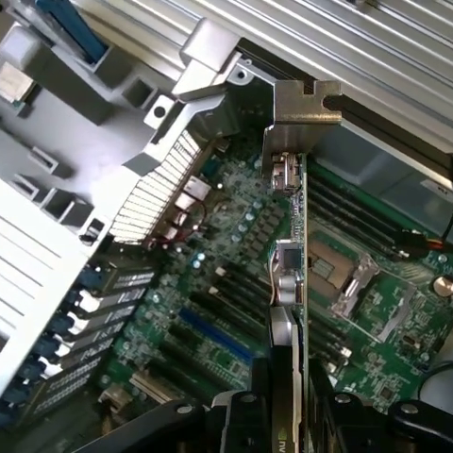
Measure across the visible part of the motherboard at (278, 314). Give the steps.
True size ≈ 29.7 cm
Edge pixels: (161, 249), (415, 390)
Size in pixels = √((415 - 161)² + (390 - 249)²) = 291 px
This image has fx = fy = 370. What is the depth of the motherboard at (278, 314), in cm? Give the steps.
Depth = focal length × true size / size in pixels = 370 × 29.7 / 291 = 37.8 cm
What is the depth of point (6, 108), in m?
0.436
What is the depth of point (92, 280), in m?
0.276
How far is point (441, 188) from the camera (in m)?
0.271
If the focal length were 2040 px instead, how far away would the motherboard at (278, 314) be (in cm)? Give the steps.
Depth = focal length × true size / size in pixels = 2040 × 29.7 / 291 = 208.2 cm
